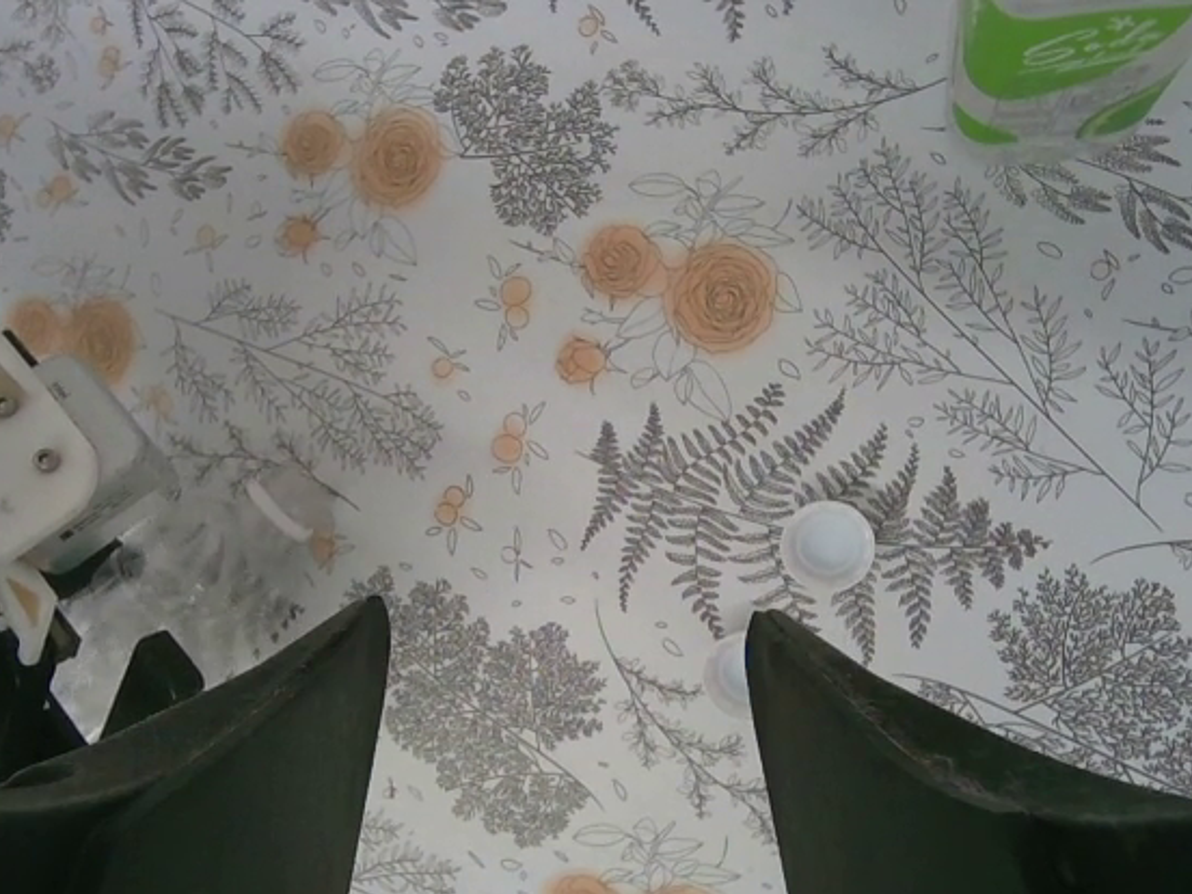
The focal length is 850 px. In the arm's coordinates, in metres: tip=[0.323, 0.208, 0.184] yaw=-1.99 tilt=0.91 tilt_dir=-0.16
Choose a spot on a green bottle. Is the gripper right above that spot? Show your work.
Green bottle: at (1054, 76)
Spot straight below the gripper: (721, 569)
Offset right in the picture ≈ 0.094 m
Offset up in the picture ≈ 0.130 m
Picture right, in the arm's axes = (cos(yaw), sin(yaw)) = (cos(-1.99), sin(-1.99)) = (-0.407, -0.913)
Picture up, in the arm's axes = (-sin(yaw), cos(yaw)) = (0.913, -0.407)
Move = offset right × picture right + offset up × picture up = 0.094 × (-0.407, -0.913) + 0.130 × (0.913, -0.407) = (0.080, -0.139) m
New position = tip + move = (0.323, 0.208) + (0.080, -0.139) = (0.403, 0.069) m
Length of the move = √(0.080² + (-0.139)²) = 0.160 m
Lined up (within 0.02 m)? 0.160 ≥ 0.02, so no
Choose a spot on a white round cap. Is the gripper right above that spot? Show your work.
White round cap: at (728, 689)
Spot straight below the gripper: (721, 569)
Offset right in the picture ≈ 0.002 m
Offset up in the picture ≈ -0.044 m
Picture right, in the arm's axes = (cos(yaw), sin(yaw)) = (cos(-1.99), sin(-1.99)) = (-0.407, -0.913)
Picture up, in the arm's axes = (-sin(yaw), cos(yaw)) = (0.913, -0.407)
Move = offset right × picture right + offset up × picture up = 0.002 × (-0.407, -0.913) + (-0.044) × (0.913, -0.407) = (-0.041, 0.016) m
New position = tip + move = (0.323, 0.208) + (-0.041, 0.016) = (0.282, 0.224) m
Length of the move = √((-0.041)² + 0.016²) = 0.044 m
Lined up (within 0.02 m)? 0.044 ≥ 0.02, so no
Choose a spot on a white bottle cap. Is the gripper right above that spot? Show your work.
White bottle cap: at (828, 538)
Spot straight below the gripper: (721, 569)
Offset right in the picture ≈ 0.037 m
Offset up in the picture ≈ 0.012 m
Picture right, in the arm's axes = (cos(yaw), sin(yaw)) = (cos(-1.99), sin(-1.99)) = (-0.407, -0.913)
Picture up, in the arm's axes = (-sin(yaw), cos(yaw)) = (0.913, -0.407)
Move = offset right × picture right + offset up × picture up = 0.037 × (-0.407, -0.913) + 0.012 × (0.913, -0.407) = (-0.004, -0.039) m
New position = tip + move = (0.323, 0.208) + (-0.004, -0.039) = (0.319, 0.169) m
Length of the move = √((-0.004)² + (-0.039)²) = 0.039 m
Lined up (within 0.02 m)? 0.039 ≥ 0.02, so no
